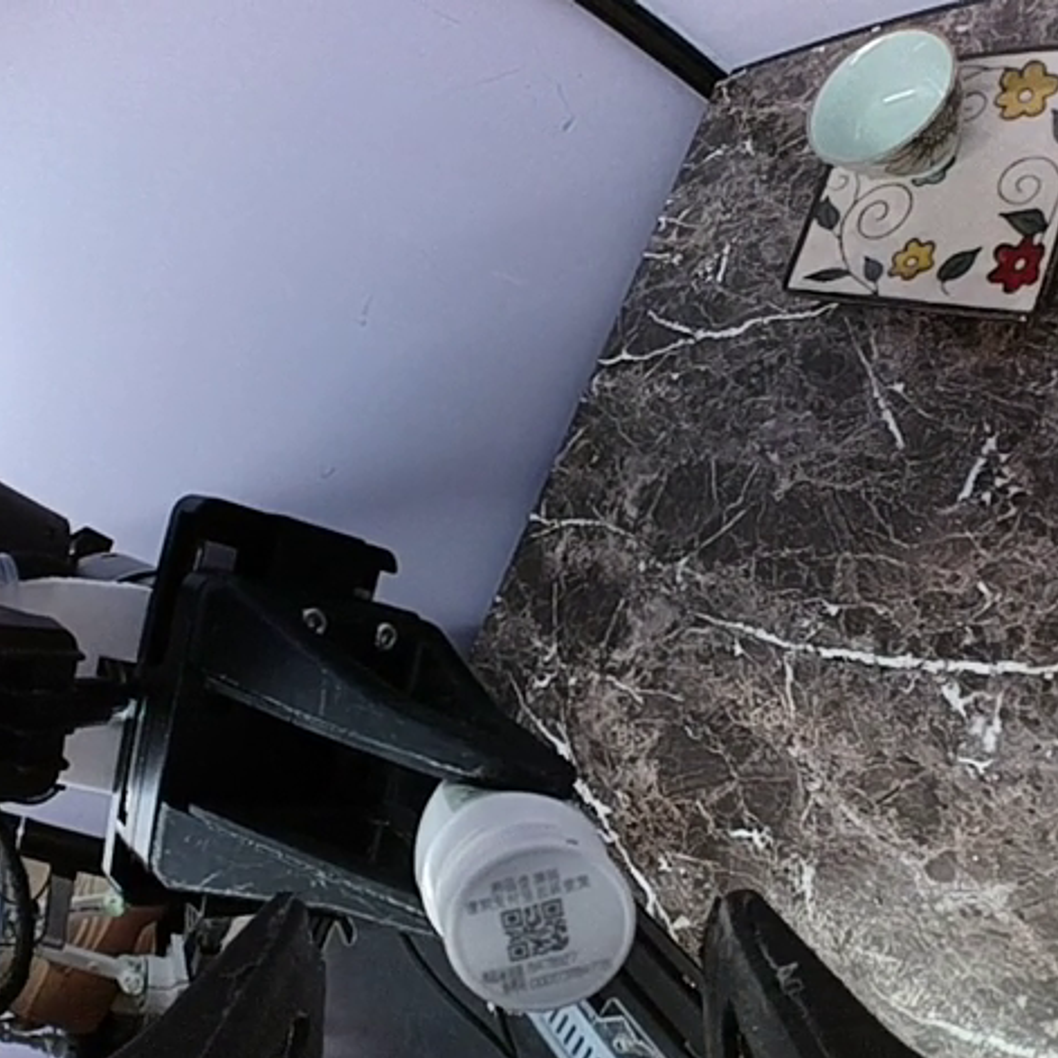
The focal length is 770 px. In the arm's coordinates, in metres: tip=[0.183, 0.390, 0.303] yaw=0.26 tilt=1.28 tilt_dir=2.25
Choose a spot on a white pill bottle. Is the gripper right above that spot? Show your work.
White pill bottle: pixel (529, 908)
Going straight down, the gripper lands at: (514, 931)
Offset right in the image ≈ 0.005 m
Offset up in the image ≈ 0.003 m
Image right, in the arm's axes = (cos(yaw), sin(yaw)) = (cos(0.26), sin(0.26)) = (0.966, 0.257)
Image up, in the arm's axes = (-sin(yaw), cos(yaw)) = (-0.257, 0.966)
Move = offset right * image right + offset up * image up = 0.005 * (0.966, 0.257) + 0.003 * (-0.257, 0.966) = (0.004, 0.004) m
Target = tip + move = (0.183, 0.390) + (0.004, 0.004) = (0.187, 0.394) m
Distance to move = sqrt(0.004^2 + 0.004^2) = 0.006 m
Lined up (within 0.02 m)? 0.006 < 0.02, so yes
